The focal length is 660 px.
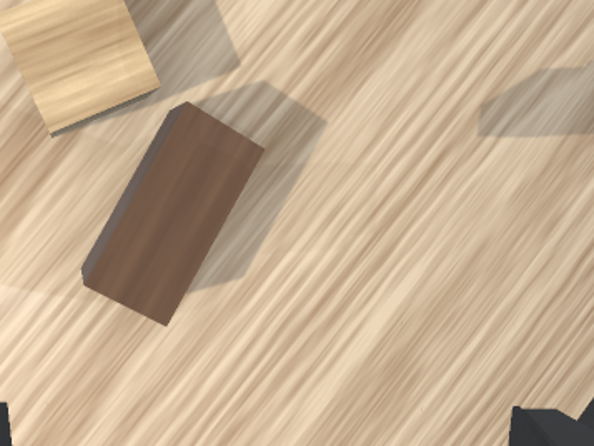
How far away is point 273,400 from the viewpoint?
34.6 centimetres

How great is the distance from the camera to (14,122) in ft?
0.954

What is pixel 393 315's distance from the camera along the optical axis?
366mm

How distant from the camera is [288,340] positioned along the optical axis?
34.6 cm

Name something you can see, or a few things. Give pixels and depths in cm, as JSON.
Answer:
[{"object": "block", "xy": [170, 213], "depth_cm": 27.1}, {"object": "cube", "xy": [79, 54], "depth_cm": 25.3}]

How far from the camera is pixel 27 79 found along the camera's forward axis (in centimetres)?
24.7

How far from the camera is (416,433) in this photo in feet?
1.237

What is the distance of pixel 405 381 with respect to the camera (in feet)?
1.219

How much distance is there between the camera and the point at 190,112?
0.270 m

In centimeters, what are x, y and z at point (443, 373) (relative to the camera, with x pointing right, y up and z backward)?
(8.2, -8.5, -38.0)
